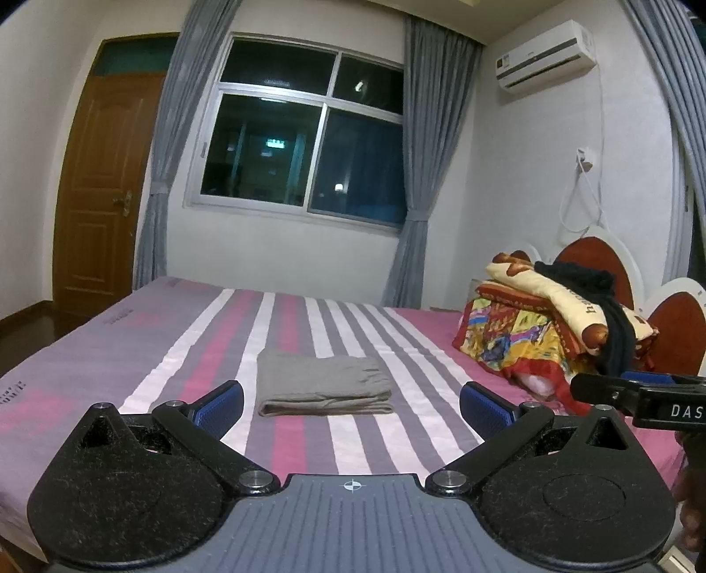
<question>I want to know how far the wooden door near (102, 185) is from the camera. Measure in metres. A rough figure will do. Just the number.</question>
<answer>1.8</answer>
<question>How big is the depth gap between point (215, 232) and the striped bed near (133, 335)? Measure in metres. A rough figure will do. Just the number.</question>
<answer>1.3</answer>
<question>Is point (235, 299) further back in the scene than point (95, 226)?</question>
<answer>no</answer>
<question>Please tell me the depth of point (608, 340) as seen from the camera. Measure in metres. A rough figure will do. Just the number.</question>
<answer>0.7</answer>
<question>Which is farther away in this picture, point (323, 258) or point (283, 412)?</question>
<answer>point (323, 258)</answer>
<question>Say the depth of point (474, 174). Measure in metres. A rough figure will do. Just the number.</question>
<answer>2.4</answer>
